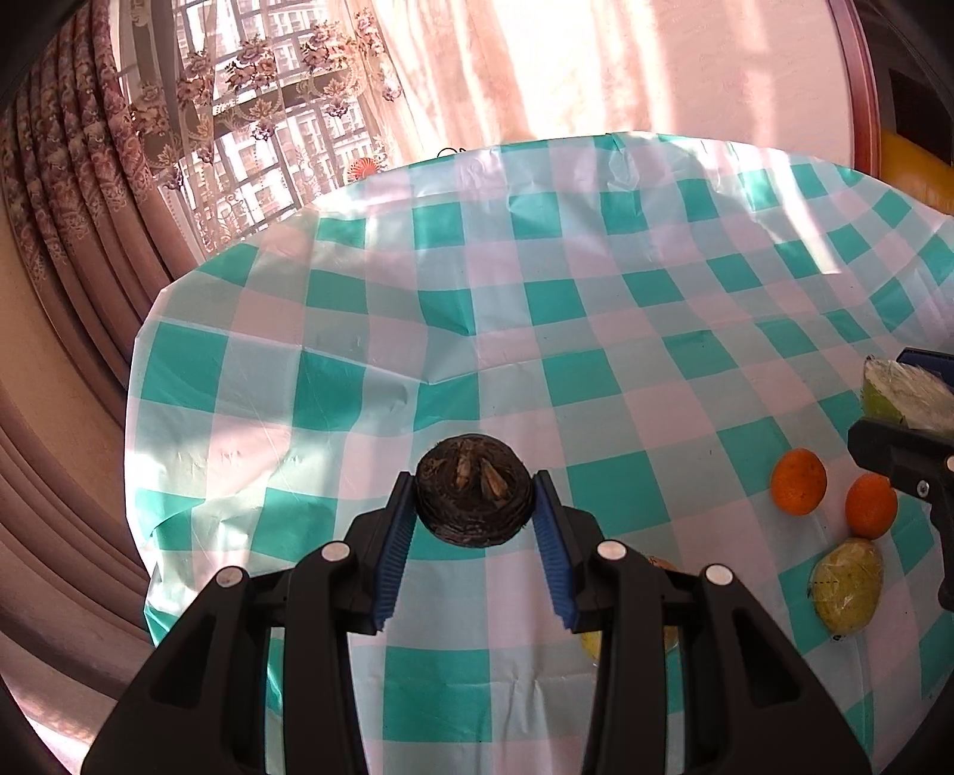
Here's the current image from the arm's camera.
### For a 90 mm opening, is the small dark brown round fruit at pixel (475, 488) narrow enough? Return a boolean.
True

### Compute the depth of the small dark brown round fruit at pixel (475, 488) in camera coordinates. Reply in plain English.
105 mm from the camera.

